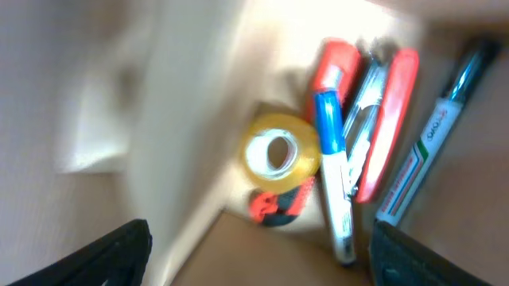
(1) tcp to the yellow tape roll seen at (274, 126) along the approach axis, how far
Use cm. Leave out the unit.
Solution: 9.4
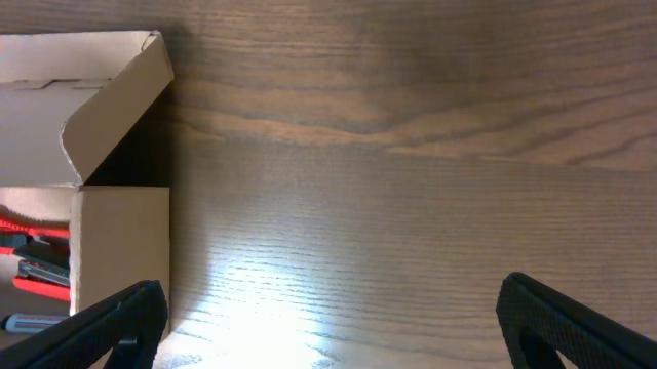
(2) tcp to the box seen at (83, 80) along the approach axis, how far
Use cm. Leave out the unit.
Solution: 23.9
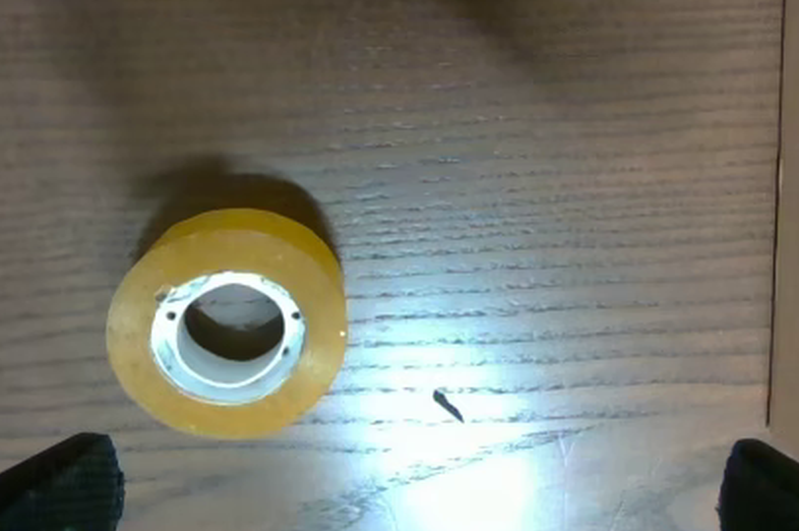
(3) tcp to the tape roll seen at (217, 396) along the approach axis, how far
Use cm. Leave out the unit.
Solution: 5.2
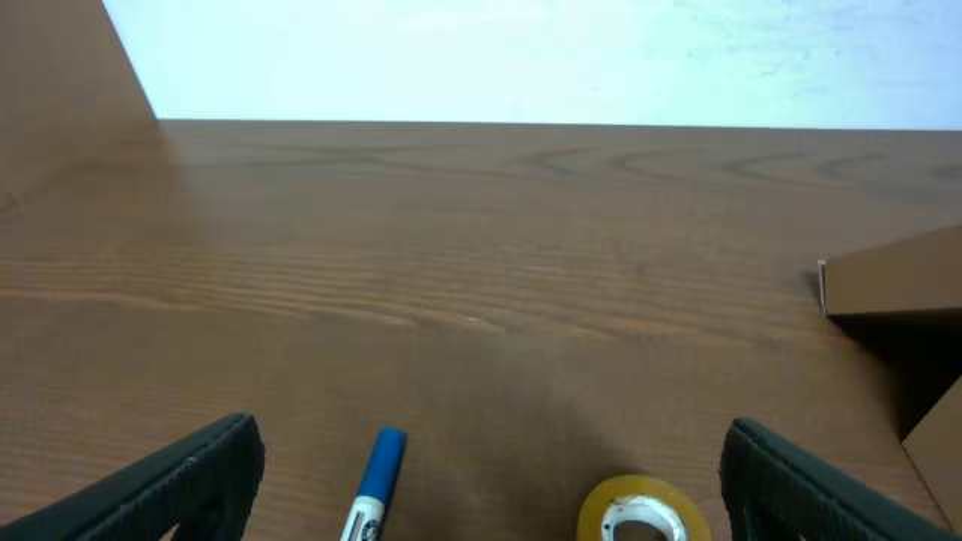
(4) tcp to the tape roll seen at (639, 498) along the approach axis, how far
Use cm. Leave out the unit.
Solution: 8.1
